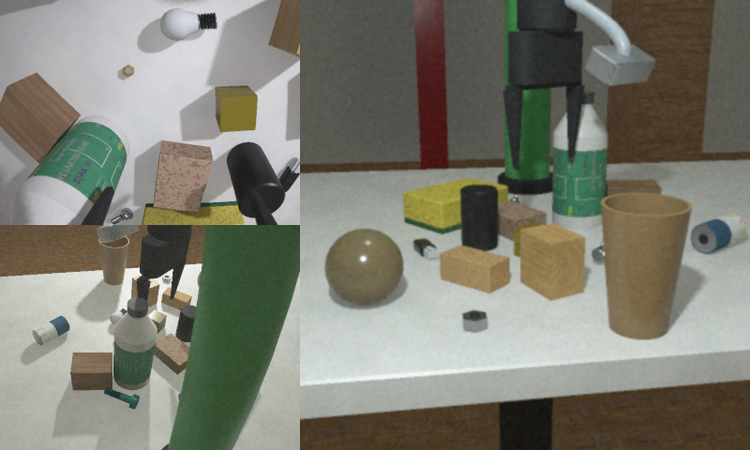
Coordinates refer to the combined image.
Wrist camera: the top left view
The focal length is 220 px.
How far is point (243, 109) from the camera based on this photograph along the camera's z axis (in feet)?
0.521

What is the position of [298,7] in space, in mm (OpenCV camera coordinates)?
(100, -77, 117)

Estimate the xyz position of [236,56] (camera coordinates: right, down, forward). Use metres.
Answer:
(0.071, -0.048, 0.173)

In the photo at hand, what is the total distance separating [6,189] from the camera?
0.943 ft

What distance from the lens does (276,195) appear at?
14.3 cm

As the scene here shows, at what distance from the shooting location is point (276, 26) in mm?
152

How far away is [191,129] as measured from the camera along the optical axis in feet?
0.670

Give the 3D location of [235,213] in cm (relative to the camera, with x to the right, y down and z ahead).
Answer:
(9.3, 11.2, 21.3)

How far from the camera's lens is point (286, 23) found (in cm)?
13.4

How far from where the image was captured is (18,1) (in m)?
0.178

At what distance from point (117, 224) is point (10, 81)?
226 millimetres

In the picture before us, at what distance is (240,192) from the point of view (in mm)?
153

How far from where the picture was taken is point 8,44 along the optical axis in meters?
0.197
